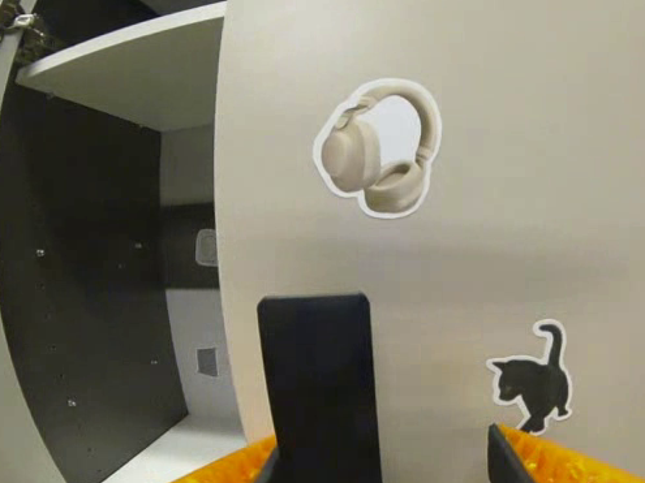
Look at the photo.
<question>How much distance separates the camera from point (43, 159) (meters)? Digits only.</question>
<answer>0.336</answer>
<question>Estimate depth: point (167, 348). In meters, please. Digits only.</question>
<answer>0.542</answer>
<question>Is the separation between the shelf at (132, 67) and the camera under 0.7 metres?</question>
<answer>yes</answer>
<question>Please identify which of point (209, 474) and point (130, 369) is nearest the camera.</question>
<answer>point (209, 474)</answer>
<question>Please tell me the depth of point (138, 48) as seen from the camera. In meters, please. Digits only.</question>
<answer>0.277</answer>
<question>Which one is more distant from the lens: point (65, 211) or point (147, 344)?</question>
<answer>point (147, 344)</answer>
